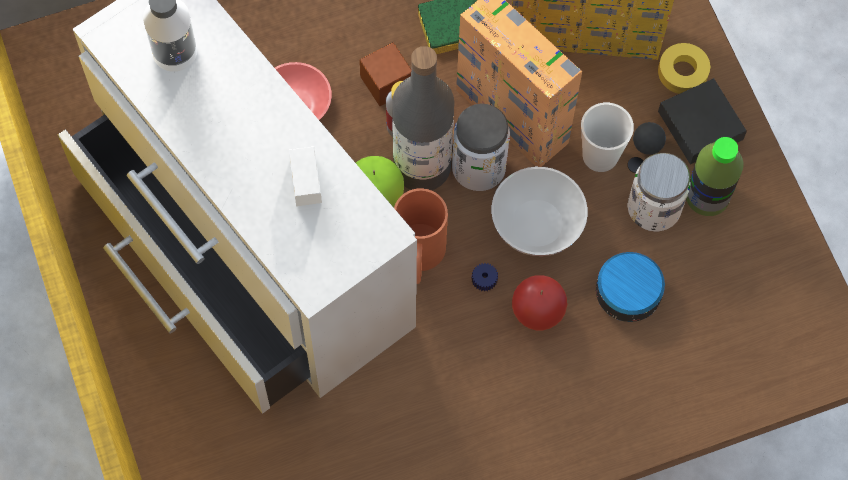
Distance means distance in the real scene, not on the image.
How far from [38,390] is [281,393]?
0.80 meters

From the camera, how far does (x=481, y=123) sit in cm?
226.9

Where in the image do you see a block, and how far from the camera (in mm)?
(305, 176), 2027 mm

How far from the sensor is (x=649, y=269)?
2.29 meters

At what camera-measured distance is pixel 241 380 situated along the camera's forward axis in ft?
7.25

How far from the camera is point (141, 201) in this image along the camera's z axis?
2.34 metres

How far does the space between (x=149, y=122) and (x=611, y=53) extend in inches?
26.90

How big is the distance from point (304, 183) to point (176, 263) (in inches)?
10.46

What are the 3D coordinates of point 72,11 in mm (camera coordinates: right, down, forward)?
(-479, -311, 2468)

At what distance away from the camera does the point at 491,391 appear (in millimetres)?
2268

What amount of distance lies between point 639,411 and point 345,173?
50.2 centimetres

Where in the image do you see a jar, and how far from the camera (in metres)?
[659, 192], 2.261 metres

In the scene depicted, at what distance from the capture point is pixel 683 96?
239.5cm

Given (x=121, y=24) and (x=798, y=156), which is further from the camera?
(x=798, y=156)

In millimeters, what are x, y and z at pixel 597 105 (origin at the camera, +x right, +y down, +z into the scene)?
(222, -172, 2321)

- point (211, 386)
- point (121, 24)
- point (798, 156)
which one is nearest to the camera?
point (121, 24)

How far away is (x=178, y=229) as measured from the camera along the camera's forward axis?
6.922 ft

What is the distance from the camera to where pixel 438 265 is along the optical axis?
2332 mm

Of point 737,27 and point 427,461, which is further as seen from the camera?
point 737,27
